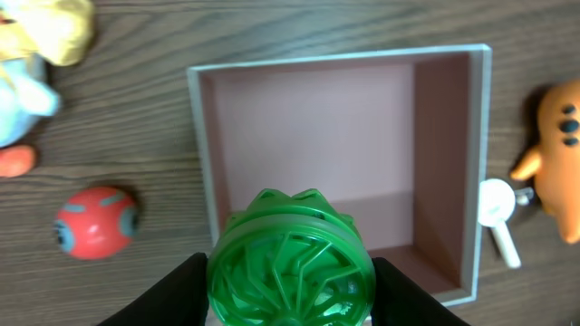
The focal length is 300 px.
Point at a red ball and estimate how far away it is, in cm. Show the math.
Position in the image: (97, 214)
Edge pixels: (89, 188), (103, 257)
Size in the image = √((103 − 89)² + (257 − 188)²) = 70 px
Actual size ≈ 5.6 cm
Depth = focal length × actual size ÷ size in the image = 300 × 5.6 ÷ 70 = 24.0 cm
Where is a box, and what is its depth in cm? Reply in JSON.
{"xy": [357, 126], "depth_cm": 28.3}
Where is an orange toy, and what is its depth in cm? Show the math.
Position in the image: (16, 157)
Edge pixels: (17, 146), (17, 176)
Size in the image = 176 − 146 = 30 px
Actual size ≈ 2.4 cm
Depth = focal length × actual size ÷ size in the image = 300 × 2.4 ÷ 30 = 24.0 cm
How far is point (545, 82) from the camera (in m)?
0.30
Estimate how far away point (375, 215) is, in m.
0.30
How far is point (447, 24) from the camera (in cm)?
27.3
